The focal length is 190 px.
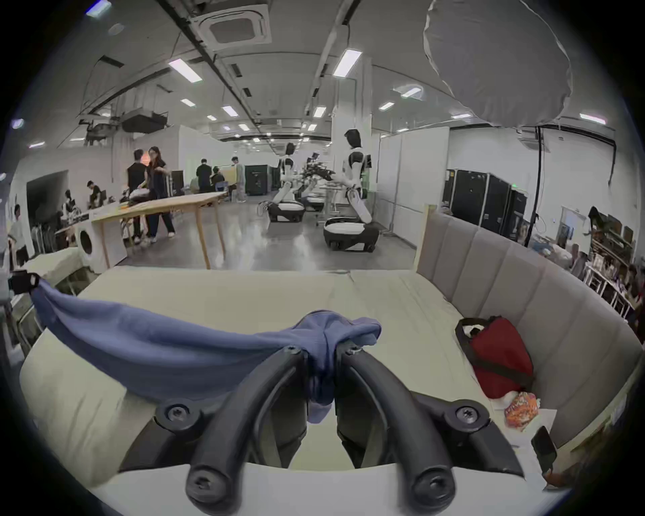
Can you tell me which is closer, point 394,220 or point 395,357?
point 395,357

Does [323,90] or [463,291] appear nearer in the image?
[463,291]

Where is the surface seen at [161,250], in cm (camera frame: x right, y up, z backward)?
(-241.6, 12.5, -219.5)

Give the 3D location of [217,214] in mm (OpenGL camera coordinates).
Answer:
(-1252, 521, -2022)

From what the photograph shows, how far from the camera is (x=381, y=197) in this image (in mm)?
3368

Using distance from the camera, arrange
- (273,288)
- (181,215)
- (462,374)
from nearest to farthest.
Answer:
1. (462,374)
2. (273,288)
3. (181,215)

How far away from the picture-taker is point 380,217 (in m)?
3.437

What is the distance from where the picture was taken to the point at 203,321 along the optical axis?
0.547m

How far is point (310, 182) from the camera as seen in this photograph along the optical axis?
14.602ft

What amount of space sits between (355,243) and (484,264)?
178.7cm

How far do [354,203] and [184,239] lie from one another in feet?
9.046

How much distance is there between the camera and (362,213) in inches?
91.04

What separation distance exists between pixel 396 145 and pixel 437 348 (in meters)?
3.189

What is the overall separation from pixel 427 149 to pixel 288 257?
232.4 cm

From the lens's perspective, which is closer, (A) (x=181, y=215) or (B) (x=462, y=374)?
(B) (x=462, y=374)

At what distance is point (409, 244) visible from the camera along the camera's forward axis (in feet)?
8.936

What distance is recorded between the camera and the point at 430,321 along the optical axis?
23.49 inches

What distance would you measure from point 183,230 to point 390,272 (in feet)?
12.470

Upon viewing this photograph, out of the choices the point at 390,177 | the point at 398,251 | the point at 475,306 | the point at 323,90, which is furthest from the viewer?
the point at 323,90

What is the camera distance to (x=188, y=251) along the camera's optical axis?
2.210m

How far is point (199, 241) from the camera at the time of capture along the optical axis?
8.371 ft

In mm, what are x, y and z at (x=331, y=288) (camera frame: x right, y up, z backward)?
(38, -127, -810)

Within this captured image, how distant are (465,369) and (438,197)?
7.253 ft
